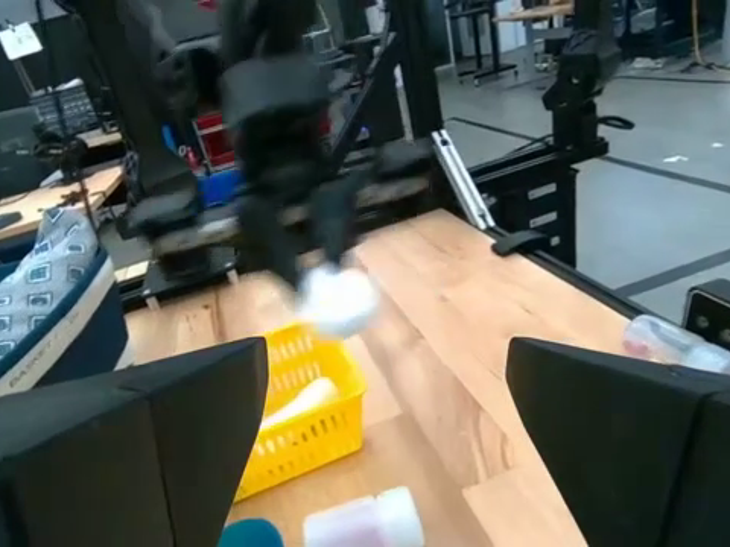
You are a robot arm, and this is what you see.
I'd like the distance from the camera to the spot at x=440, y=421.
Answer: Roughly 34.9 cm.
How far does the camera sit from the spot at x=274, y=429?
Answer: It's 29.6 cm away.
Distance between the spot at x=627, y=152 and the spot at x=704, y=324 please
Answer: roughly 310.3 cm
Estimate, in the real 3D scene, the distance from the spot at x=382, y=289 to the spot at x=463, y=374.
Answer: Looks like 17.1 cm.
